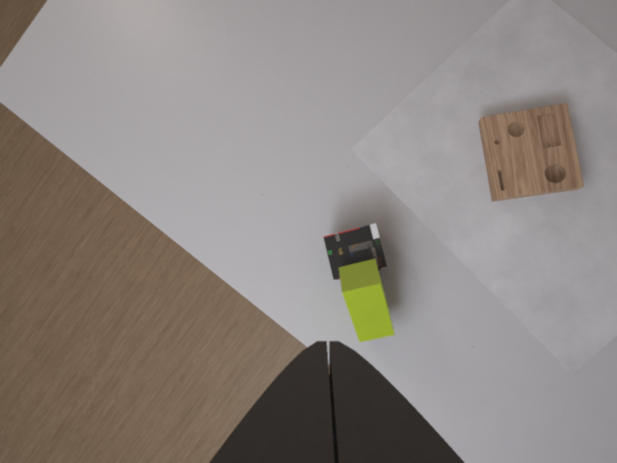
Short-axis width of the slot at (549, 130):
0.019 m
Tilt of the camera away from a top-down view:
12°
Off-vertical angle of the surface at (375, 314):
46°
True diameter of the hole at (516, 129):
0.018 m
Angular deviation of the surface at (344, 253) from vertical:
90°
